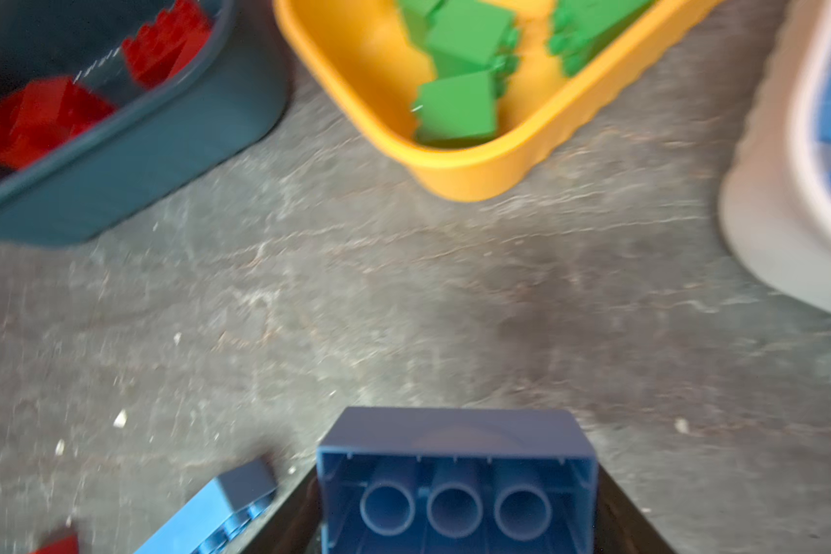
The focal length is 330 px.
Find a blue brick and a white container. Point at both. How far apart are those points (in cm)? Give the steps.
Blue brick: pixel (235, 498), depth ≈ 16.2 cm
White container: pixel (793, 234), depth ≈ 11.9 cm
Offset across the image ≈ 25.8 cm
Depth offset = 16.2 − 11.9 = 4.3 cm
Total distance = √(offset across the image² + depth offset²) = √(25.8² + 4.3²) = 26.2 cm
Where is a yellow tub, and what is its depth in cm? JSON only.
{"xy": [371, 69], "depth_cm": 21.5}
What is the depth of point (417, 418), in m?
0.084
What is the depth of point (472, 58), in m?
0.169
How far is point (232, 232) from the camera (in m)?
0.220
